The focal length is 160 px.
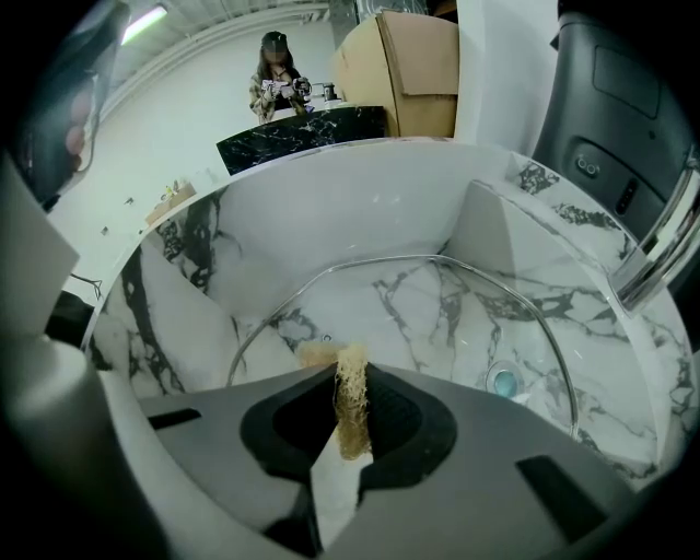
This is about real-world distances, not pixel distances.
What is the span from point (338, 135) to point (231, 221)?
1.646 feet

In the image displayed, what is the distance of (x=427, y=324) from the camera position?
0.613ft

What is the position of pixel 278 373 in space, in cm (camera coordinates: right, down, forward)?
(-8.2, 10.4, 16.3)

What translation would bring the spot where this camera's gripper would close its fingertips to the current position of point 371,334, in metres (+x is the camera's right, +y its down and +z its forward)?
(0.030, 0.008, 0.079)

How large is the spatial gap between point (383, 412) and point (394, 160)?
174mm

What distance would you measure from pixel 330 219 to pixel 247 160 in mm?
478

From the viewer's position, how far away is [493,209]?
0.446ft

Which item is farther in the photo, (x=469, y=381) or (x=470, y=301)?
(x=470, y=301)

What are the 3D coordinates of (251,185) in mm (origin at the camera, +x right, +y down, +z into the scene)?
(-68, -65, 93)

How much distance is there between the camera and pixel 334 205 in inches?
5.02

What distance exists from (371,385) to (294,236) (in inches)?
4.97

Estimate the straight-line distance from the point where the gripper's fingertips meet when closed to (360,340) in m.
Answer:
0.08

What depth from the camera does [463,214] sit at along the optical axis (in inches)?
7.08

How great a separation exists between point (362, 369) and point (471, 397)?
0.200ft

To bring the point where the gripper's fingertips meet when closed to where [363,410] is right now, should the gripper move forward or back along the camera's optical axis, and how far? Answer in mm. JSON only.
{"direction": "back", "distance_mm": 18}

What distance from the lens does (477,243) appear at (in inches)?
6.88

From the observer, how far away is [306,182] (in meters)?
0.11

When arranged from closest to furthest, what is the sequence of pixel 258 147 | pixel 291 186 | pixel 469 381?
pixel 291 186 → pixel 469 381 → pixel 258 147

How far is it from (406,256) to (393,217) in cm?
7.3

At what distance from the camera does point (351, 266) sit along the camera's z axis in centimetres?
19.6

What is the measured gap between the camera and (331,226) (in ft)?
0.47

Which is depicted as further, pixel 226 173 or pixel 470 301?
pixel 226 173

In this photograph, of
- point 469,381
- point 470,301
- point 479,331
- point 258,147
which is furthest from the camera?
point 258,147

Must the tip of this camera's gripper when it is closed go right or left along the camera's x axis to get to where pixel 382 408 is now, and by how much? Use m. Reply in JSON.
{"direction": "right", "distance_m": 0.024}

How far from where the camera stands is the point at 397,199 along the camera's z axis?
0.14 meters

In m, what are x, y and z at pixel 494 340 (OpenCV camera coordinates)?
(0.178, 0.074, 0.161)

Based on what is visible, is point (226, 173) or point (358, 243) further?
point (226, 173)
